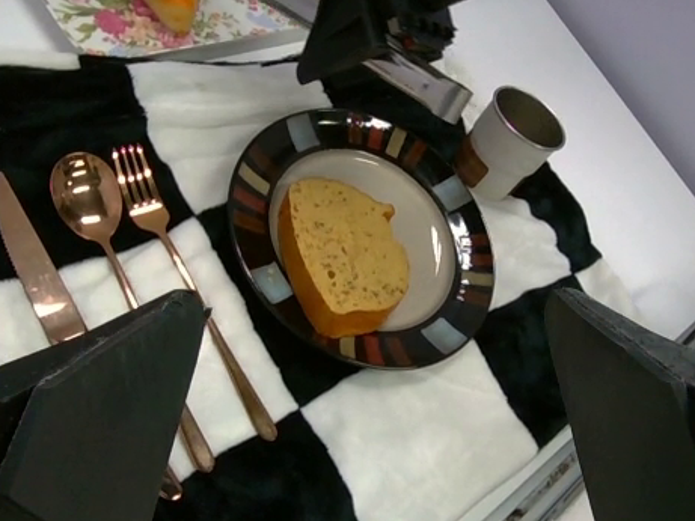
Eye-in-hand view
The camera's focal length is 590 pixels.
The scene depth at the spot at pixel (480, 484) is 41.1cm.
Measured in 3D, the distance from the spot at pixel (52, 255) to the spot at pixel (582, 201) is 51.6cm.
Of the spot at pixel (52, 255) and the spot at pixel (602, 517), the one with the larger depth is the spot at pixel (52, 255).
In camera coordinates, the spot at pixel (20, 158) has a depth of 37.5cm.
Out of the spot at pixel (582, 201) and the spot at pixel (335, 219), closest to the camera is the spot at pixel (335, 219).
